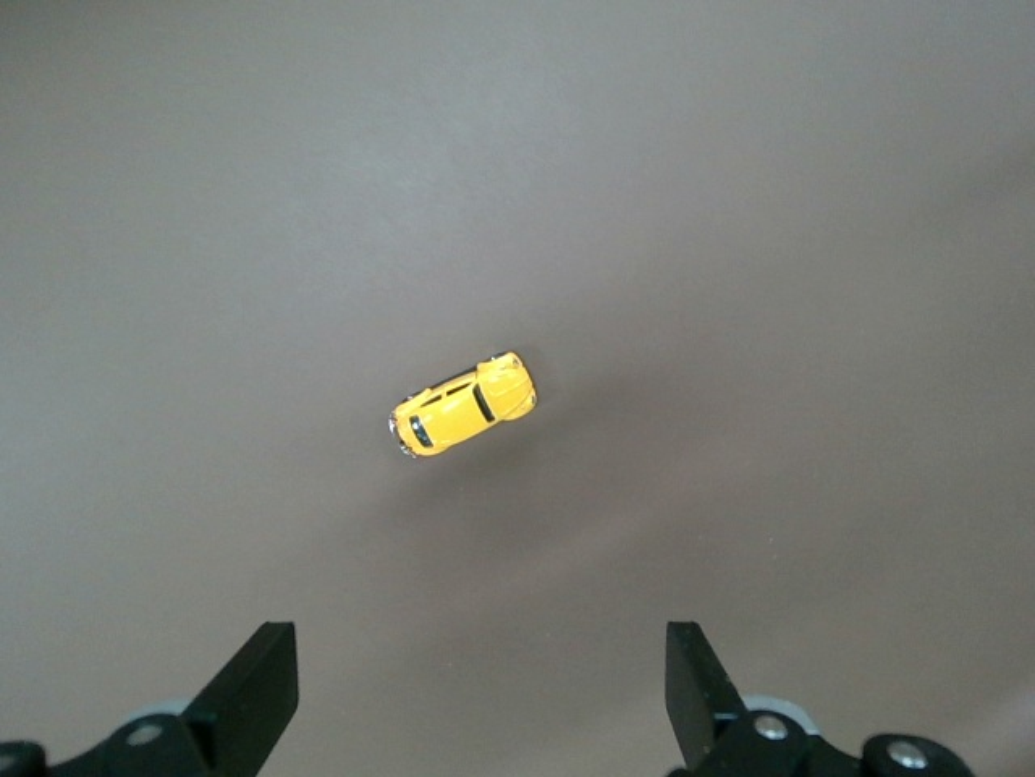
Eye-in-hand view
1. please estimate depth for the car near (463, 405)
(in mm) Roughly is fine. Leave out the unit.
443
2. For a two-finger grasp, how wide is the car near (463, 405)? (in mm) Roughly is fine. Leave out the unit.
44
3. Could you tell me how long the car near (463, 405) is in the real world? (in mm) Roughly is fine. Leave out the unit.
110
